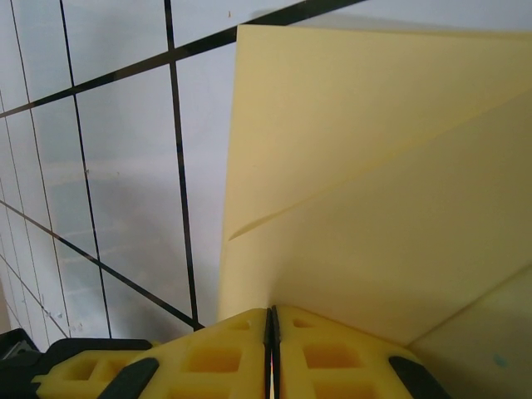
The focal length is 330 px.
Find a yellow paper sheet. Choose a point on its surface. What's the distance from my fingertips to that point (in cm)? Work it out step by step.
Where the fingertips would meet: pixel (273, 324), depth ≈ 9.3 cm
Yellow paper sheet: pixel (379, 197), depth ≈ 6.7 cm
Ahead = object depth − fingertip depth = 6.7 − 9.3 = -2.6 cm
Right of the fingertips ≈ 2.1 cm
Down from the fingertips ≈ -3.6 cm
Straight-line distance = √(ahead² + right² + down²) = √((-2.6)² + 2.1² + (-3.6)²) = 4.9 cm
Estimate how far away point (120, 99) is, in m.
0.140
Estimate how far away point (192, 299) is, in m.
0.128
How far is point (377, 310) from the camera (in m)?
0.072
